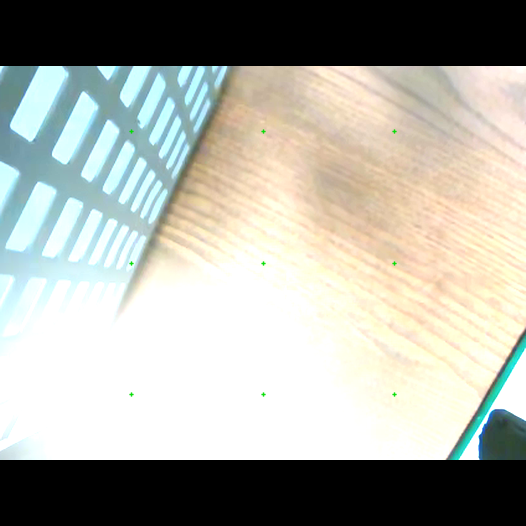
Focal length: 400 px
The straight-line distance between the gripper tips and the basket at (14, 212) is 118 mm.
